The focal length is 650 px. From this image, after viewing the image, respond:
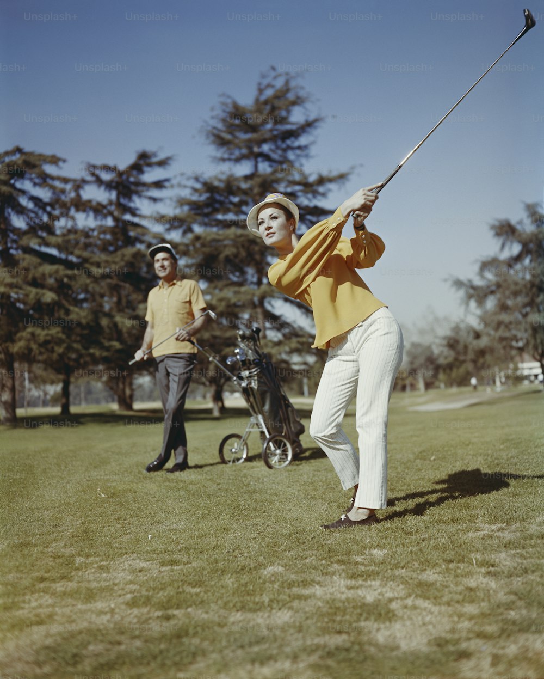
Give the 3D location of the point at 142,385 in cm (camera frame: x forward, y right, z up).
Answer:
(4209, -834, -297)

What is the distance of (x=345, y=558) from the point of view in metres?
3.19

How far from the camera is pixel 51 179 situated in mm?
22484

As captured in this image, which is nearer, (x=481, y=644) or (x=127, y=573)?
(x=481, y=644)

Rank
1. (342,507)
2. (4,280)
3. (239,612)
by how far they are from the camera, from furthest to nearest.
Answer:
(4,280), (342,507), (239,612)

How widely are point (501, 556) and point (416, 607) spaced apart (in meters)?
0.86

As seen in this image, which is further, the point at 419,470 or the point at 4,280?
the point at 4,280

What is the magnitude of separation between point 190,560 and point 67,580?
598 millimetres

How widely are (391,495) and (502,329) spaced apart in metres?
24.1

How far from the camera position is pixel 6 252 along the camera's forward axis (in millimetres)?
19594

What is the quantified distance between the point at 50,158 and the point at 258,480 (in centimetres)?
1684

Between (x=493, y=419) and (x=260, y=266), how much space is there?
13.1 m

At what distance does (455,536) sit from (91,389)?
7666 cm

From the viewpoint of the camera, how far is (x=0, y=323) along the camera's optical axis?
1814 centimetres

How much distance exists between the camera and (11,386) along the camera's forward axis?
55.5 feet

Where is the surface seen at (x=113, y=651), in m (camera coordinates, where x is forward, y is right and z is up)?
(2.11, -0.51, -1.00)

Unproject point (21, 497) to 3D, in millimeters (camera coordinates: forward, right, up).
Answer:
(5223, -1999, -1263)

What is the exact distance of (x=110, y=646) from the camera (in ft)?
7.09

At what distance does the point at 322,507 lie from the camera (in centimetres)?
455

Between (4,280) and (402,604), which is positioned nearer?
(402,604)

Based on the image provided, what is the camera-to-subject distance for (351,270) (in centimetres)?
402

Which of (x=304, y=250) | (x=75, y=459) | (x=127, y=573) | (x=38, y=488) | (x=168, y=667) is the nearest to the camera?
(x=168, y=667)

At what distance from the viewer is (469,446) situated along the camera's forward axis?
7645mm
